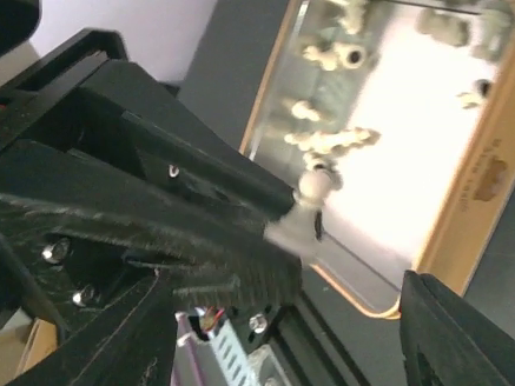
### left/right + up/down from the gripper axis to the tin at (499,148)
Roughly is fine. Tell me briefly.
Move 11 cm right and 4 cm down.

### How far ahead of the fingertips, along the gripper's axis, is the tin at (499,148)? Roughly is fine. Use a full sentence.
Moving straight along its axis, the tool tip reaches the level of the tin after 14 cm.

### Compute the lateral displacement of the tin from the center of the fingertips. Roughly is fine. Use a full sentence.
The arm's lateral step to align the jaws with the tin is 11 cm right.

